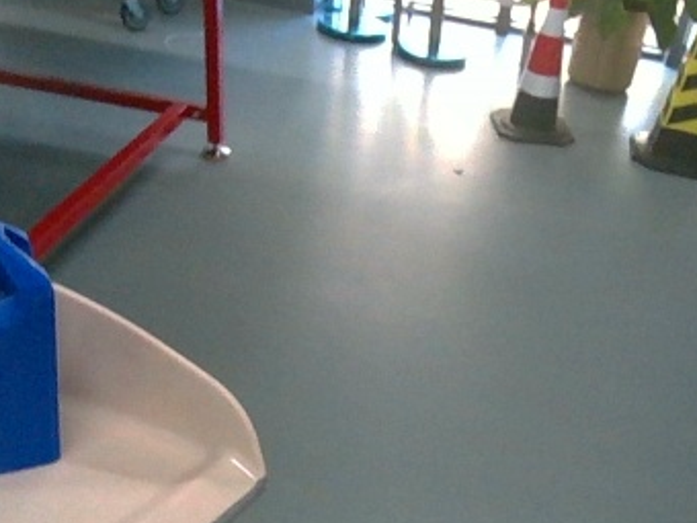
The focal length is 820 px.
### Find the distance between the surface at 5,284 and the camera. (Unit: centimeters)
Around 30.1 cm.

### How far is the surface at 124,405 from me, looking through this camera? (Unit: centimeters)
Around 34.8 cm.

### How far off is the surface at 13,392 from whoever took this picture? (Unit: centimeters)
Around 30.4 cm.

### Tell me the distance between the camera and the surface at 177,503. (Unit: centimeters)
Around 30.2 cm.

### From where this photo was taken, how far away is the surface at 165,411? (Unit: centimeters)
Around 34.2 cm.

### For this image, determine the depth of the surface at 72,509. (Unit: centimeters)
Around 30.2 cm.

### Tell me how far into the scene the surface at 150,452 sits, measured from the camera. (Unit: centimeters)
Around 33.2 cm.

